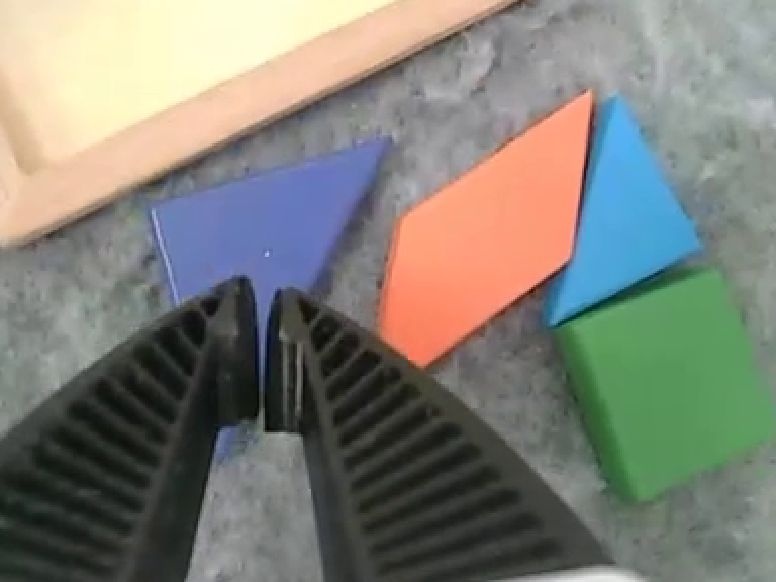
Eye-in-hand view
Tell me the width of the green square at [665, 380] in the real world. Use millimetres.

Looks like 36mm.

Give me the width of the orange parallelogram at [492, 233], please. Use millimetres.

Around 25mm across.

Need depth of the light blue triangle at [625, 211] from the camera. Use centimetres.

It's roughly 18.1cm from the lens.

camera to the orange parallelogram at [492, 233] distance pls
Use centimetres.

Around 17.6cm.

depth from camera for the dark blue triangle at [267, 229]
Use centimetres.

That's 17.0cm.

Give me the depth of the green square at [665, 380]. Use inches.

That's 6.9in.

